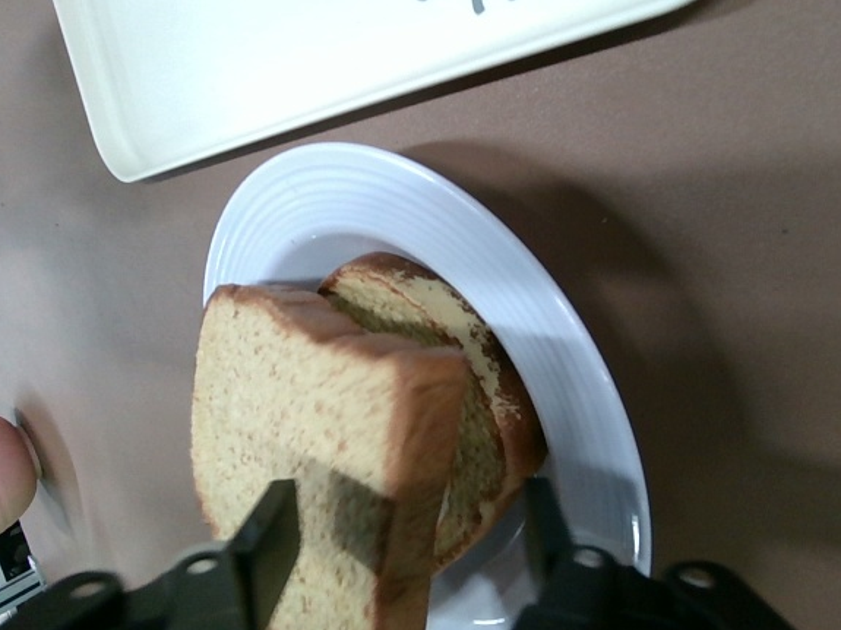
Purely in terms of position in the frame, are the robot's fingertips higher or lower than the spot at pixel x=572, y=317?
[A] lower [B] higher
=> [A]
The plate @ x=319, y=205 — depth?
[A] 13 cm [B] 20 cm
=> [B]
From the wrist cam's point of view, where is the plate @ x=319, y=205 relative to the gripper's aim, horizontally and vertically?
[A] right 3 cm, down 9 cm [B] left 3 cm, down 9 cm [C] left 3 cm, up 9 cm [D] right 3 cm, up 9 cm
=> [C]
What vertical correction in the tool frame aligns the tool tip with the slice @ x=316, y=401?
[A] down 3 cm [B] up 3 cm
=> [B]
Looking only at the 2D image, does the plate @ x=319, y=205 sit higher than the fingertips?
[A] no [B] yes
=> [B]
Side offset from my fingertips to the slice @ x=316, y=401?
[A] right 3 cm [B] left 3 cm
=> [B]
